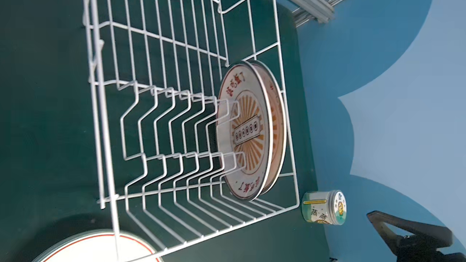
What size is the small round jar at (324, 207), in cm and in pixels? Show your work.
True span ~ 11.3 cm
Edge pixels: (301, 207), (346, 207)
Span in the image = 346 - 301 = 45 px
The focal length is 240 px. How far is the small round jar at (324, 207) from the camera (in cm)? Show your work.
Depth = focal length * true span / span in the image = 240 * 11.3 / 45 = 60.3 cm
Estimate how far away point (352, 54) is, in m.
0.69
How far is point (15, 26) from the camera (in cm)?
28.1
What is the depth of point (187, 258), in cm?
41.0
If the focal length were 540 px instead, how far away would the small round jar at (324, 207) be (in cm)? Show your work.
Depth = focal length * true span / span in the image = 540 * 11.3 / 45 = 135.6 cm
